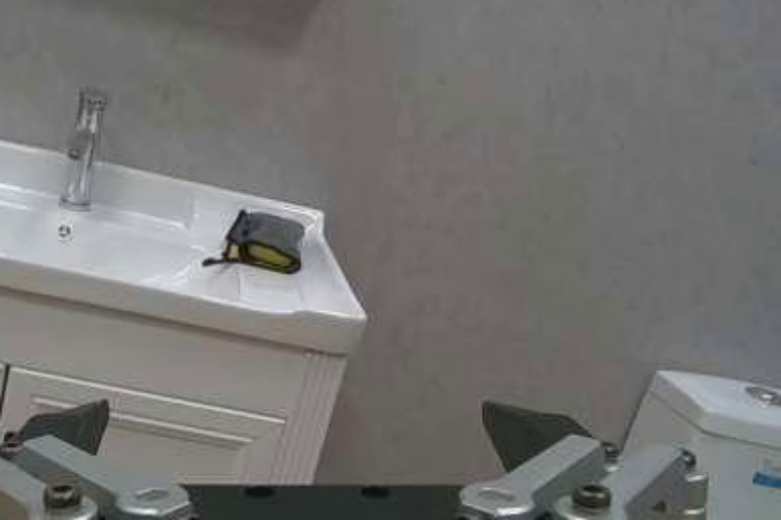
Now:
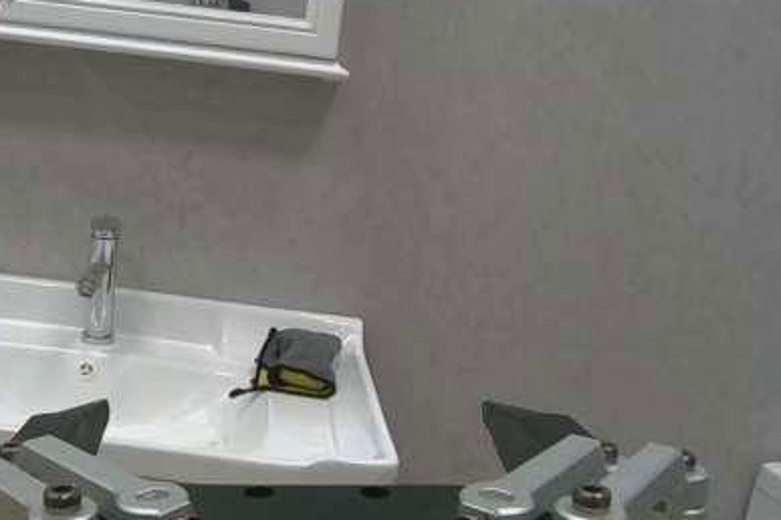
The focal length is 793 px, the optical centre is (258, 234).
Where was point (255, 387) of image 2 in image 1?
[226, 259]
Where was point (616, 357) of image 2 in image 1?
[545, 267]
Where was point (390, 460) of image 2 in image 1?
[359, 316]
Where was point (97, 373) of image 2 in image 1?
[75, 236]
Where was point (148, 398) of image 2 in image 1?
[123, 261]
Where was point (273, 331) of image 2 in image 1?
[242, 213]
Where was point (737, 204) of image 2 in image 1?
[667, 138]
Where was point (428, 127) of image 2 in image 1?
[405, 37]
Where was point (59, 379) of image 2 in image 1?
[38, 237]
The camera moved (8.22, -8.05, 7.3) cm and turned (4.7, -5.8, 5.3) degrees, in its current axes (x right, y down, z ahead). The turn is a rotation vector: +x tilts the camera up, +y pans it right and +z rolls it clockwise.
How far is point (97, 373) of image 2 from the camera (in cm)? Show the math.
Same point in image 1: (75, 236)
Lens distortion: small
Without the rotation = (75, 236) rotated by (-4.7, 5.8, -5.3) degrees = (161, 314)
Parallax in x = 161 − 97 = 64 px
Pixels from centre = 161 − 258 = -97 px
Depth = (focal length × move right − pixels from centre × move ahead) / parallax = (793 × 8.22 − (-97) × 7.3) / 64 = (6518.46 − (-708.1)) / 64 = 7226.56 / 64 = 112.9 cm
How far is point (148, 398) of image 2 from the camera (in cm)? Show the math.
Same point in image 1: (123, 261)
Lens distortion: small
Without the rotation = (123, 261) rotated by (-4.7, 5.8, -5.3) degrees = (210, 334)
Parallax in y = 334 − 398 = -64 px
Pixels from centre = 334 − 234 = 100 px
Depth = (focal length × move down − pixels from centre × move ahead) / parallax = (793 × (-8.05) − 100 × 7.3) / (-64) = (-6383.65 − 730) / (-64) = -7113.65 / (-64) = 111.2 cm
